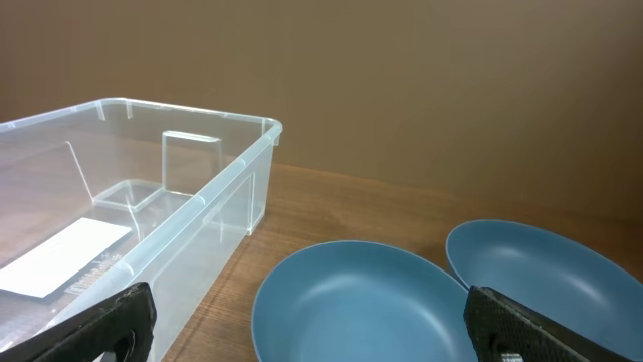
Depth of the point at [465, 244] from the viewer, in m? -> 0.396 m
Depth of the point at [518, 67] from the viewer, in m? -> 0.501 m
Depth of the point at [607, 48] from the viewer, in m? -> 0.467 m
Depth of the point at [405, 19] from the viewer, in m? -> 0.504 m
